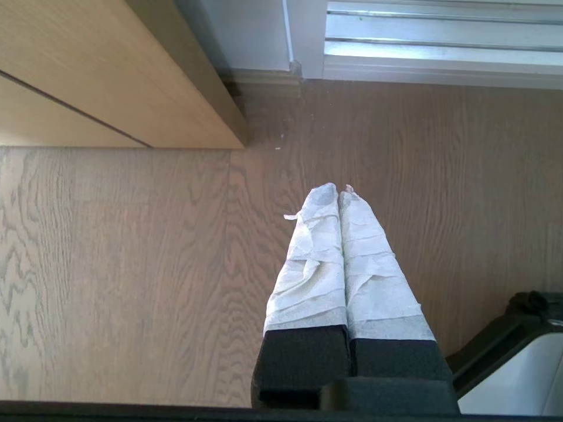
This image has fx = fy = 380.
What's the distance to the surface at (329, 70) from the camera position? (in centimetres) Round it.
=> 64 centimetres
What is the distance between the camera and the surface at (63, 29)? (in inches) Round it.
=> 10 inches
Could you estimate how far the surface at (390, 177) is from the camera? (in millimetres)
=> 645 millimetres
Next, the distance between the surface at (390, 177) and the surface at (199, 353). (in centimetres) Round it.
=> 44 centimetres
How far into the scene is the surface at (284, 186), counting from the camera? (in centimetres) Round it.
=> 66 centimetres
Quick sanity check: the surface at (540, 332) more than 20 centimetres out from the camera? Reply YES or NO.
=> YES
